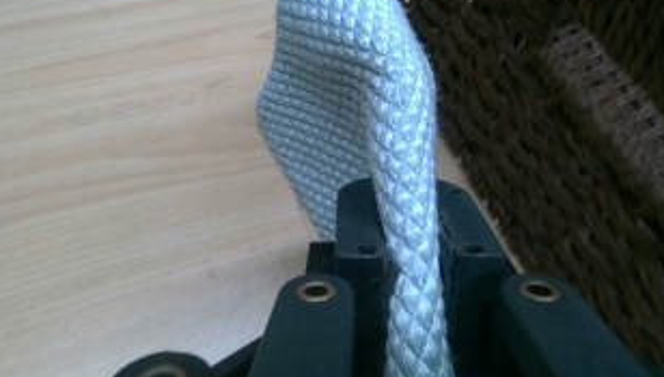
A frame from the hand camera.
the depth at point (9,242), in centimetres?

18.7 centimetres.

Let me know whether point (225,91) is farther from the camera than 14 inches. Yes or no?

No.

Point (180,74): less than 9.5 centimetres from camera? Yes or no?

No.

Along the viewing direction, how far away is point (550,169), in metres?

0.162 metres.

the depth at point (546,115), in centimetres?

15.6 centimetres.

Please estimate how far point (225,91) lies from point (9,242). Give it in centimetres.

11.1 centimetres.

